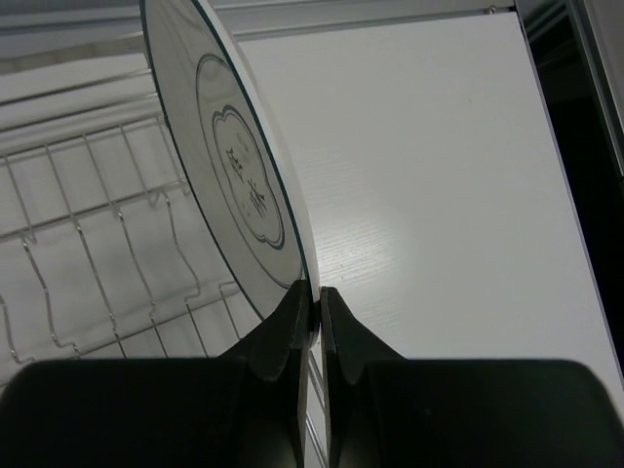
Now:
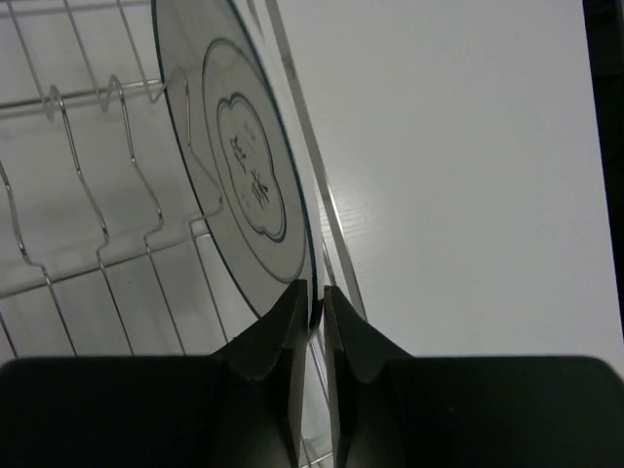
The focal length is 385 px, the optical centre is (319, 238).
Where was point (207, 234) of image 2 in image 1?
[233, 293]
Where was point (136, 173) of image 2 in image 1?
[177, 249]
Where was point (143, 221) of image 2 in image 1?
[184, 287]
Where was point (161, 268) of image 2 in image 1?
[199, 323]
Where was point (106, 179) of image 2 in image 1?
[155, 257]
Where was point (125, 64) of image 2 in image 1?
[164, 168]
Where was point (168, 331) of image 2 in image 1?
hidden
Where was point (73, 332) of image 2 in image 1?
hidden
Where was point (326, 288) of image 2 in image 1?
on the gripper
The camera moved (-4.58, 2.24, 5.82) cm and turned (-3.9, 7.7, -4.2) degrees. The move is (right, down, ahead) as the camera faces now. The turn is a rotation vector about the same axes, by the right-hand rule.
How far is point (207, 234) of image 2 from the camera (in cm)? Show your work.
In image 1: (233, 293)
Lens distortion: small
Without the rotation = (233, 293) rotated by (3.9, -7.7, 4.2) degrees = (174, 260)
Parallax in x = 174 − 207 = -33 px
Pixels from centre = 174 − 319 = -145 px
Depth = (focal length × move right − pixels from centre × move ahead) / parallax = (385 × (-4.58) − (-145) × 5.82) / (-33) = (-1763.3 − (-843.9)) / (-33) = -919.4 / (-33) = 27.9 cm
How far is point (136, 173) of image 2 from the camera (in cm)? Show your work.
In image 1: (177, 249)
Lens distortion: small
Without the rotation = (177, 249) rotated by (3.9, -7.7, 4.2) degrees = (115, 210)
Parallax in y = 210 − 173 = 37 px
Pixels from centre = 210 − 238 = -28 px
Depth = (focal length × move down − pixels from centre × move ahead) / parallax = (385 × 2.24 − (-28) × 5.82) / 37 = (862.4 − (-162.96)) / 37 = 1025.36 / 37 = 27.7 cm
